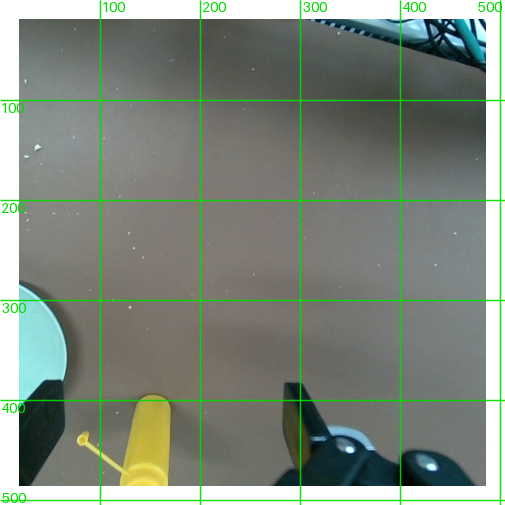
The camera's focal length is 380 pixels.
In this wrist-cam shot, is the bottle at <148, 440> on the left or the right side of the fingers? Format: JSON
{"result": "left"}

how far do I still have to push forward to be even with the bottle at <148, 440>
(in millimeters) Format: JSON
{"result_mm": 228}

